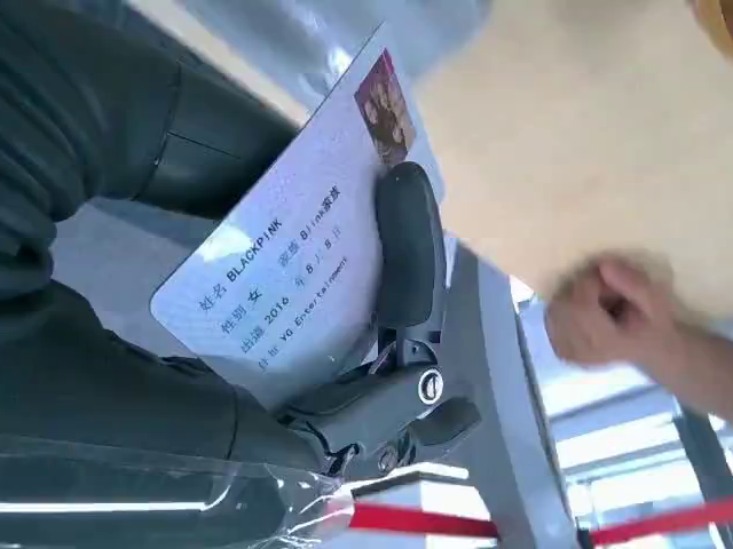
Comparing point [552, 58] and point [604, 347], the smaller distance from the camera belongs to point [552, 58].
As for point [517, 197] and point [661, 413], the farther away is point [661, 413].
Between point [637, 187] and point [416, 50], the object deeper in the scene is point [637, 187].
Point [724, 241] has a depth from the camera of 36.5 cm.
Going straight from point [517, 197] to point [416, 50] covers 14.5 cm.
